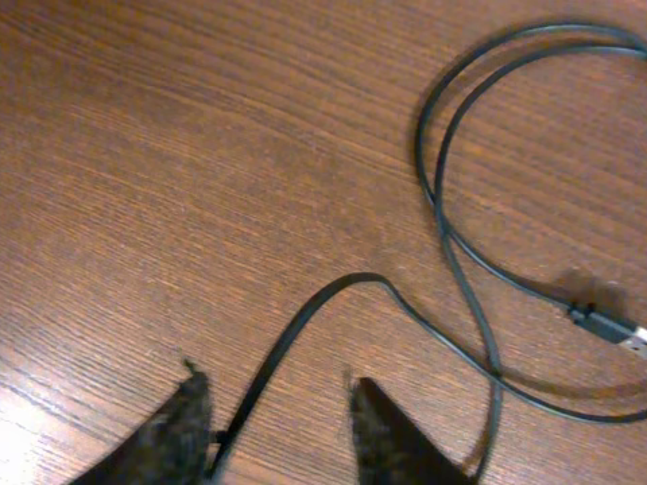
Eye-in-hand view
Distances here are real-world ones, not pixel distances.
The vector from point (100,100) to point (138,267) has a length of 8.0 centimetres.
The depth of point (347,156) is 19.7 centimetres.
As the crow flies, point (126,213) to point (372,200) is 11.4 centimetres.
